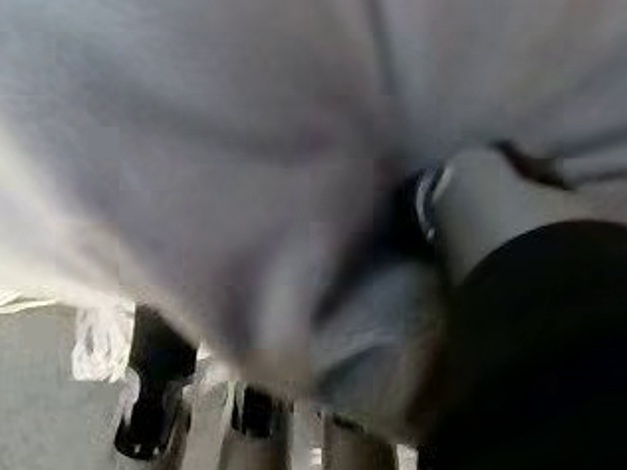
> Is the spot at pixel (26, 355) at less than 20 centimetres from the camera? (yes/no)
No
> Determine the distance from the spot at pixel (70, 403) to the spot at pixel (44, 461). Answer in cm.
3.4
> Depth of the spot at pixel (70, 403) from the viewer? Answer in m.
0.337
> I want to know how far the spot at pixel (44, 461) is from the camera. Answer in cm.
33.4
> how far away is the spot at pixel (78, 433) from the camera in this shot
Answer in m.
0.339
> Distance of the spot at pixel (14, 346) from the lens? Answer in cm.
32.5
